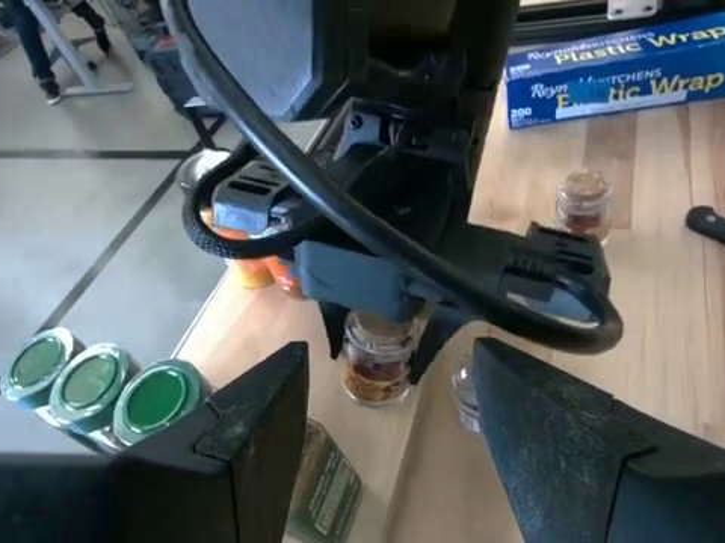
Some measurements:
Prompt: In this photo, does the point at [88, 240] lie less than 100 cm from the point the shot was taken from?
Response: No.

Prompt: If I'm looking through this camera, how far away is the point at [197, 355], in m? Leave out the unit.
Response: 0.370

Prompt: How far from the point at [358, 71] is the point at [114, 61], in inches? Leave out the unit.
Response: 159.2

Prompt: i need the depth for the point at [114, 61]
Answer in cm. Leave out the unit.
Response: 344.3

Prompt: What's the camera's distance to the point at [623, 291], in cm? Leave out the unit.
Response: 36.9

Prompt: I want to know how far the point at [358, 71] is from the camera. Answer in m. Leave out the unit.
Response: 0.132

